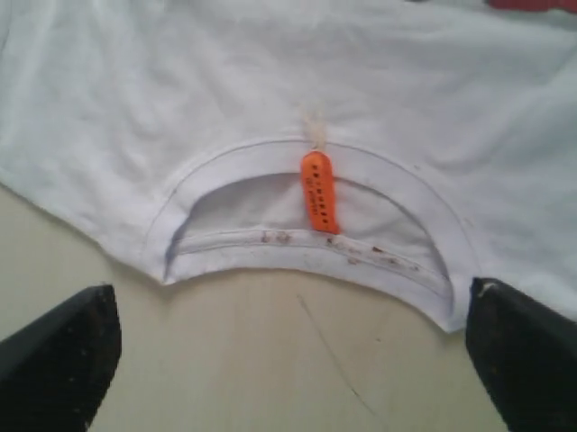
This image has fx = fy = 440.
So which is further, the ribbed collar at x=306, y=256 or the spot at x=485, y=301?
ribbed collar at x=306, y=256

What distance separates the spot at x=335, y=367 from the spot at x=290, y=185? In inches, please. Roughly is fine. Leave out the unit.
5

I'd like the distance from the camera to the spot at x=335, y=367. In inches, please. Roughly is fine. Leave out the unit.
11

